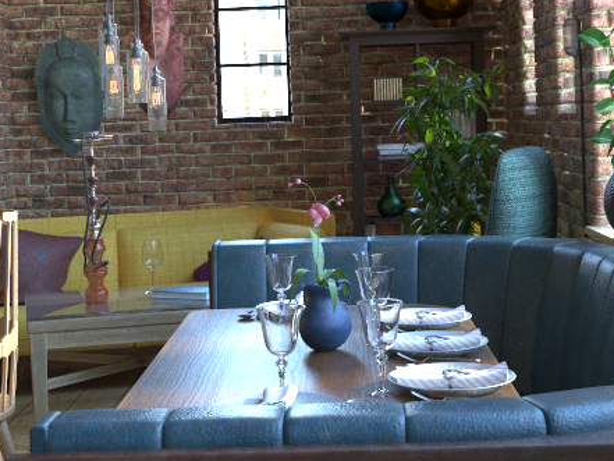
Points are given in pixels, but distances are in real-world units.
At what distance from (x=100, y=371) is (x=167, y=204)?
1830 mm

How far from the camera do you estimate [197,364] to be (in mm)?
2964

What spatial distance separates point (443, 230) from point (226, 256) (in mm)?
1586

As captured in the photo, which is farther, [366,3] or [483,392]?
[366,3]

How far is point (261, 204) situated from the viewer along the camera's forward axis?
21.9 feet

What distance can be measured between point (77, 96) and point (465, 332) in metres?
3.83

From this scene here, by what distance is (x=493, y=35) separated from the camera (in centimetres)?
657

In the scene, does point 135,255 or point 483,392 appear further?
point 135,255

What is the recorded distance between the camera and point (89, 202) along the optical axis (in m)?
5.05

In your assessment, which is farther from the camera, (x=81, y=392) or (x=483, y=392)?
(x=81, y=392)

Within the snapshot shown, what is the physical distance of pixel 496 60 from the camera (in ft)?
21.6

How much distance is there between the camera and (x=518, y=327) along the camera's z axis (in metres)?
3.86

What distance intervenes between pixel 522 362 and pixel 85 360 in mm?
2194

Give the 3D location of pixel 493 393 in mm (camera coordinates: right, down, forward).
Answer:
(383, 332, 2555)

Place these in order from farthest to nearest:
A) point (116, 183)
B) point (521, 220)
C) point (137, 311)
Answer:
point (116, 183) > point (137, 311) > point (521, 220)

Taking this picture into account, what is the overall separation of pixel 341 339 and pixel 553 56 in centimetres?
237

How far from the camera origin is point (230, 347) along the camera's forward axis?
316 centimetres

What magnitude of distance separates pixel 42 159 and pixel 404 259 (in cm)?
317

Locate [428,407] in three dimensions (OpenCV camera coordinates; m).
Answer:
(0.17, 0.25, 1.78)

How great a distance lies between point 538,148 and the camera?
466 centimetres

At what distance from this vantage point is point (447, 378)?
259cm

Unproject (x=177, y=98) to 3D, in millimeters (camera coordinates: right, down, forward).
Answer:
(-704, -718, 6615)

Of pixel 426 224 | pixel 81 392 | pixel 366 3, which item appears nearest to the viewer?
pixel 426 224
